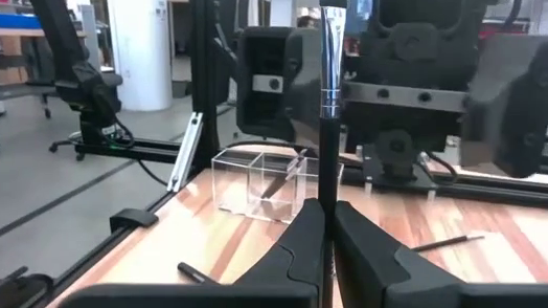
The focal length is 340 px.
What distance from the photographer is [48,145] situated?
3.221 m

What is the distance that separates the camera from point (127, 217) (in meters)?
0.463

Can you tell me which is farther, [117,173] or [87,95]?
[117,173]

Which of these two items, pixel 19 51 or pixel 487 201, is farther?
pixel 19 51

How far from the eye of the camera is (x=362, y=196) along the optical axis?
562mm

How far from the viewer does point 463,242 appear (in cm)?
44.2

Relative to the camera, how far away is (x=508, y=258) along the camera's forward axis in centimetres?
40.9

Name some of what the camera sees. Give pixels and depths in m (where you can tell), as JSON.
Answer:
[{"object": "slim brush", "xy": [329, 89], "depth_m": 0.096}, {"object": "clear tray", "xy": [263, 178]}]

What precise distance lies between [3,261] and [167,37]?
2939 millimetres

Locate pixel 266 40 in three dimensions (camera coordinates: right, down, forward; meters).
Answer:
(-0.004, -0.055, 0.166)

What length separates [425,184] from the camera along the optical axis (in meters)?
0.561

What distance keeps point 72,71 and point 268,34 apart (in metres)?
0.619

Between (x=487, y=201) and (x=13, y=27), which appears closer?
(x=487, y=201)

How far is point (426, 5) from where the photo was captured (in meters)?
0.161

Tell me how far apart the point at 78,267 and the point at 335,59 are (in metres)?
0.393

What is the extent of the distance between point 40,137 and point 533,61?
4034 millimetres

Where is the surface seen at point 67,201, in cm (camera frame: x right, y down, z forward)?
(-130.8, 30.2, 222.8)

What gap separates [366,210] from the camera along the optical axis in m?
0.519
